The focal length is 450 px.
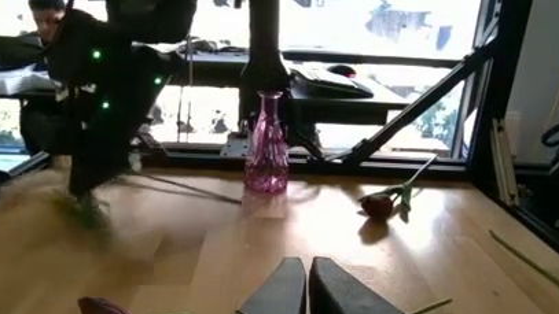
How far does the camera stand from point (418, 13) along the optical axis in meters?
3.504

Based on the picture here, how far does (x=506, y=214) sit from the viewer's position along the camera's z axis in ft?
2.116

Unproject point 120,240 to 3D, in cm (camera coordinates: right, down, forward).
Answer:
(-18.4, 9.7, 50.1)

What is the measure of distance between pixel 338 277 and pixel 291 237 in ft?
1.476

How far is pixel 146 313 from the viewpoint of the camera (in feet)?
1.229

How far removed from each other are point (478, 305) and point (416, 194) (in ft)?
0.989

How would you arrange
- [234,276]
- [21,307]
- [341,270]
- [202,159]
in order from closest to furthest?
[341,270] < [21,307] < [234,276] < [202,159]

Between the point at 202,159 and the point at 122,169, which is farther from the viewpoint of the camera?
the point at 202,159

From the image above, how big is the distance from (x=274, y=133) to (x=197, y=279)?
0.303m

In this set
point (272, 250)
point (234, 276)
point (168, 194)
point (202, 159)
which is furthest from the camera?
point (202, 159)

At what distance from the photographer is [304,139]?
0.769 meters

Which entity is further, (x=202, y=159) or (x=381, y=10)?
(x=381, y=10)

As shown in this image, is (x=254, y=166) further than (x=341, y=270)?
Yes

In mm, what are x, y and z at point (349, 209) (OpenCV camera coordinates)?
(98, 75, 627)

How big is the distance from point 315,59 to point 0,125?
7.759 feet

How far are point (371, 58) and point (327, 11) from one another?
0.493 m

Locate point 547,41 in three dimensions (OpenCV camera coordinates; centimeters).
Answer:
(193.1, -82.6, 332.2)

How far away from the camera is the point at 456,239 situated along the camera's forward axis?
55.3cm

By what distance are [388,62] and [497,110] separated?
294.8 cm

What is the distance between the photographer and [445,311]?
1.327 feet

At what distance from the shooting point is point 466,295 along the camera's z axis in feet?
1.419

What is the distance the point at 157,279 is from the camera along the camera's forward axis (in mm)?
426

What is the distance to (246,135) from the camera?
0.923m
